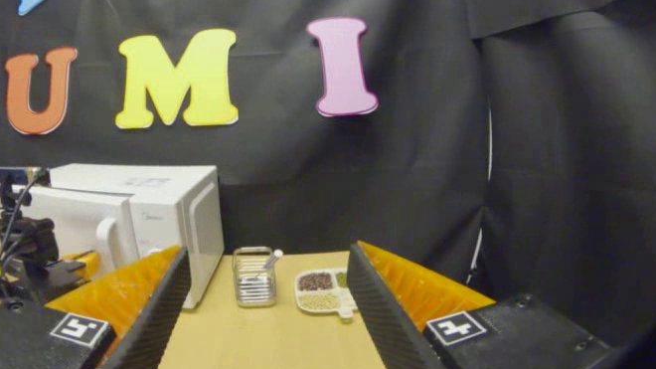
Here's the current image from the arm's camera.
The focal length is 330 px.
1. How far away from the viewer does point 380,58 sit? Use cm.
Approximately 80.0 centimetres.
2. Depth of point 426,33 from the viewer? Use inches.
That's 31.6 inches.
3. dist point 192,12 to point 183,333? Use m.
Around 0.891 metres.
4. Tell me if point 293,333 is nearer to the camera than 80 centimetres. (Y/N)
Y
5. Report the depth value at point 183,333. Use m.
Depth: 0.438 metres.
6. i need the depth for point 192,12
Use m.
Somewhere near 0.709 metres.
